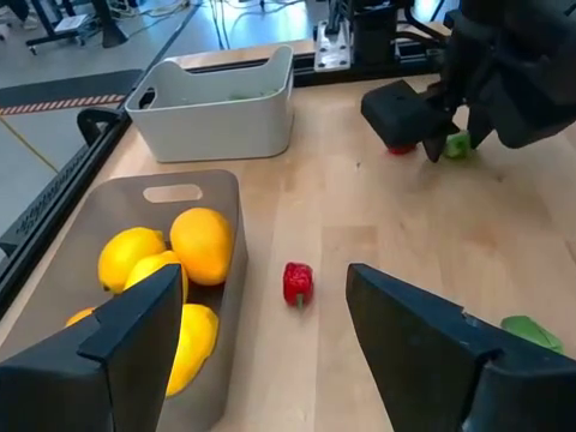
Estimate how far the red pepper at (297, 276) sits to the left or right of the gripper tips. Use cm. A rough figure will do. Count right as positive.
+4

After a 40 cm push forward along its pointing axis, is the end effector still shy of the red pepper at (297, 276)? (yes/no)
no

